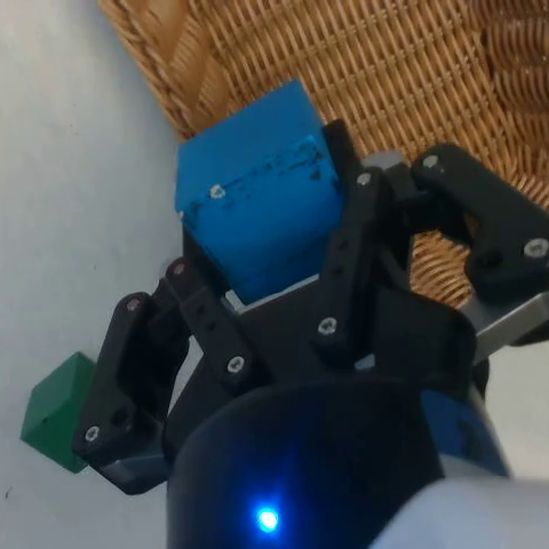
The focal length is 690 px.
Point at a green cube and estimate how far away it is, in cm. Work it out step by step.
Pixel: (57, 399)
Edge pixels: (52, 460), (60, 365)
Size in pixels = sqrt((60 - 52)^2 + (460 - 365)^2) = 95 px
Real size ≈ 6.4 cm
Depth = focal length * real size / size in pixels = 690 * 6.4 / 95 = 46.5 cm
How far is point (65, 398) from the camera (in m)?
0.446
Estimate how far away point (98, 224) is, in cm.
43.1
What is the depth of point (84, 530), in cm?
58.1
